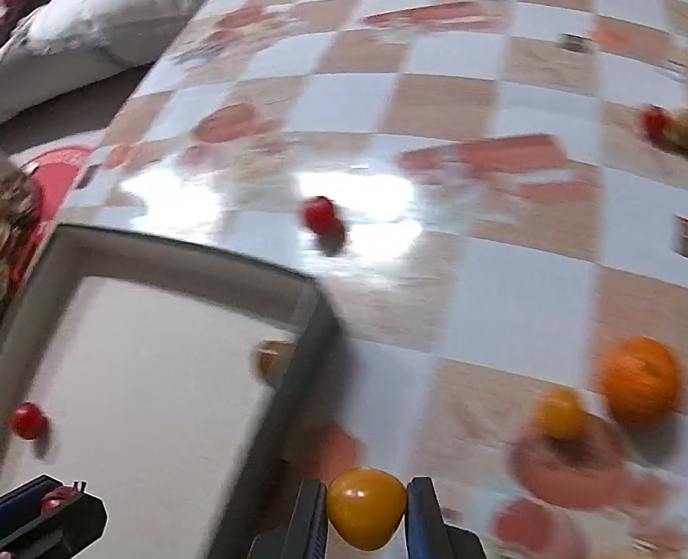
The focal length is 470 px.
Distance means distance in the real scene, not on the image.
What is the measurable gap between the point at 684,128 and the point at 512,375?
0.597 ft

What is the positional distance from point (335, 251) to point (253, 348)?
0.06 metres

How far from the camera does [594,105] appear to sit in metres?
0.24

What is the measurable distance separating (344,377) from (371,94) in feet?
0.62

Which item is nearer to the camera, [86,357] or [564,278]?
[564,278]

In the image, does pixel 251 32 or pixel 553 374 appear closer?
pixel 553 374

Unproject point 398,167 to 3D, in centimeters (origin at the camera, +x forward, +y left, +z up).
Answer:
(25.4, -2.9, 6.3)

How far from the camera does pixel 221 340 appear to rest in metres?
0.23

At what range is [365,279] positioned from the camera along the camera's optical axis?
0.740 feet

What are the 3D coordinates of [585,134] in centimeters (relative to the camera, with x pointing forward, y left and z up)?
(23.6, -13.7, 9.1)

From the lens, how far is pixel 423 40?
310mm

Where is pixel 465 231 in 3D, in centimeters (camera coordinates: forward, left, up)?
(22.4, -5.9, 2.5)

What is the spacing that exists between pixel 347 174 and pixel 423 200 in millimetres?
49

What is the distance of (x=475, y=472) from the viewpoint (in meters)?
0.17

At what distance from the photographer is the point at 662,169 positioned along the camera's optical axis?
214 mm

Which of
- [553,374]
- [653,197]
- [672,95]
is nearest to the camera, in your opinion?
[553,374]

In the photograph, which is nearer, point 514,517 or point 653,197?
point 514,517

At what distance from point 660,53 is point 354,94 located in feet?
0.77

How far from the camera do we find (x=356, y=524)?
0.10 metres

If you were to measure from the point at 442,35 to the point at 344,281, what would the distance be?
0.22 meters

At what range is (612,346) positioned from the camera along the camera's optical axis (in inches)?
7.03

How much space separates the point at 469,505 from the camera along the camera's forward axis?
0.16 metres

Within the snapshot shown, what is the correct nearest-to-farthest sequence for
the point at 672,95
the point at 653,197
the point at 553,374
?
the point at 553,374, the point at 653,197, the point at 672,95
